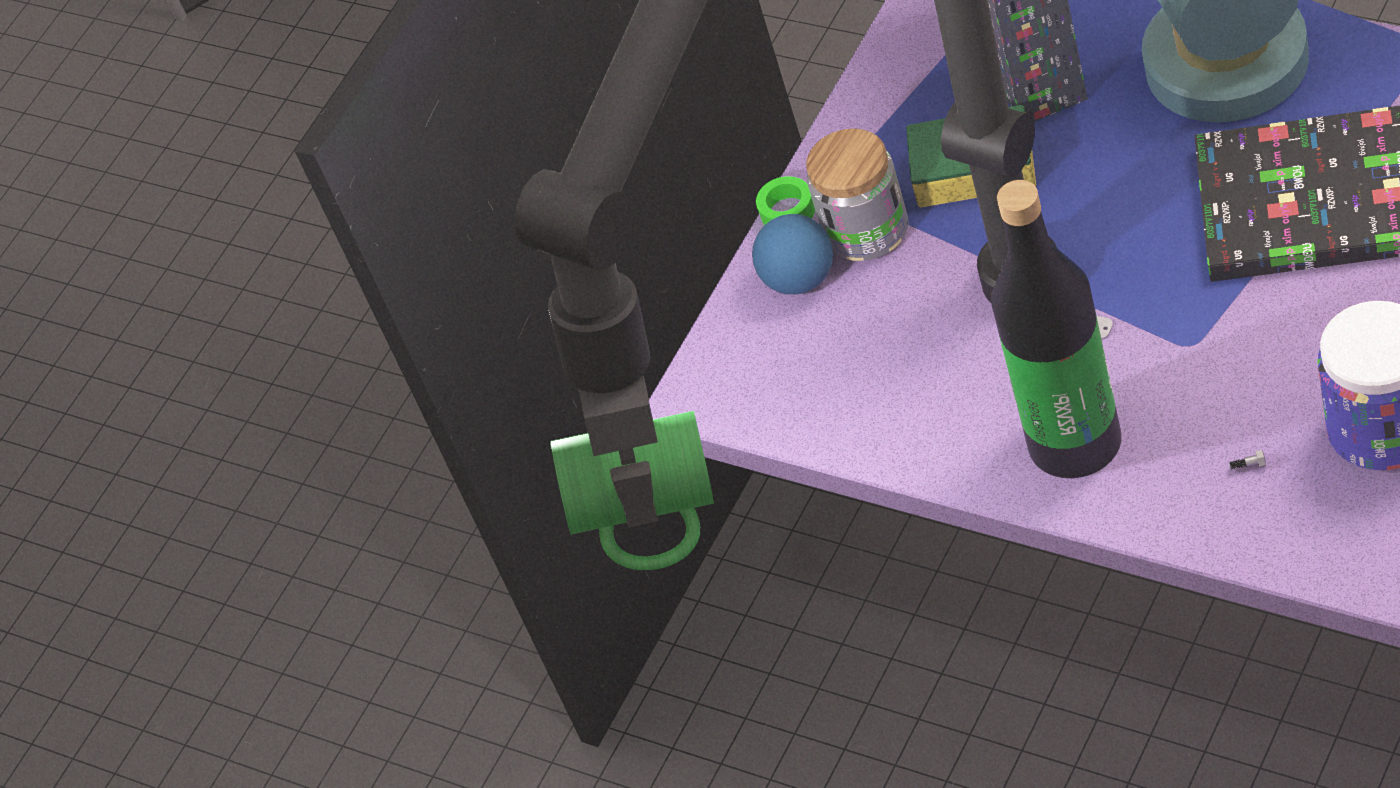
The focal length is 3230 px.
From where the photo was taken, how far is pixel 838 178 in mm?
2701

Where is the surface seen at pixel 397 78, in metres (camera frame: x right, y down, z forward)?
(-0.250, -0.261, 2.672)

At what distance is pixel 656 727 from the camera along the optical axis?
10.759ft

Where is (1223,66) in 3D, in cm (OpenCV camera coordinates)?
(44.6, -27.9, 275.4)

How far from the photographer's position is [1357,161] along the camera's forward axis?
2.683m

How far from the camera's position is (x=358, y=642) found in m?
3.434

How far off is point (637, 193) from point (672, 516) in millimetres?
390

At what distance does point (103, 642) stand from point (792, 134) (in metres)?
0.935

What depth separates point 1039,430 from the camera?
8.329 feet

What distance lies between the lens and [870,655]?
3.273 metres

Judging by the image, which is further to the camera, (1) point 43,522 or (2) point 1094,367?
(1) point 43,522

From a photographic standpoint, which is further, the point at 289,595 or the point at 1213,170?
the point at 289,595

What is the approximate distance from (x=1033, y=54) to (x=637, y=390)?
2.471 feet

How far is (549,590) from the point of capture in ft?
10.209

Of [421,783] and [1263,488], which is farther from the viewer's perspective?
[421,783]

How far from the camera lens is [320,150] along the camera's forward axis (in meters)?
2.598

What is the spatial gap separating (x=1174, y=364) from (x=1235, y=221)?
0.464ft
